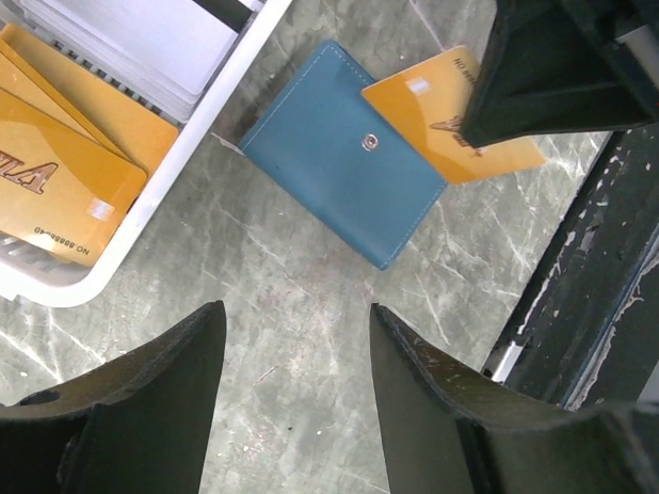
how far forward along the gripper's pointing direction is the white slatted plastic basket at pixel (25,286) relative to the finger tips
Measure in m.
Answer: 0.031 meters
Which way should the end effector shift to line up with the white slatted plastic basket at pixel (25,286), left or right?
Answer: left
